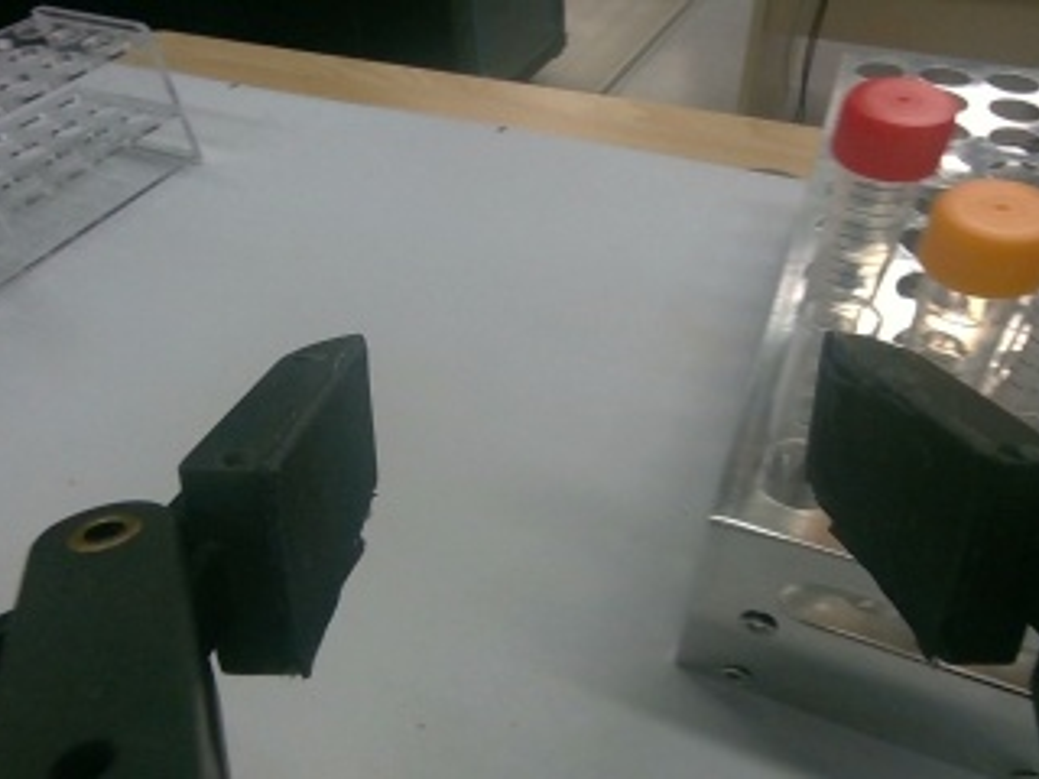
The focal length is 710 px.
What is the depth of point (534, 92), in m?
0.488
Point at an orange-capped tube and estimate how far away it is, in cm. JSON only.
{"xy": [998, 232], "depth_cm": 11.1}
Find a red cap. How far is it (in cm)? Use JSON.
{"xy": [894, 131], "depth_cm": 12.5}
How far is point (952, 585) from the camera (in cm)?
7.4
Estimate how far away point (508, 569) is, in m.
0.216
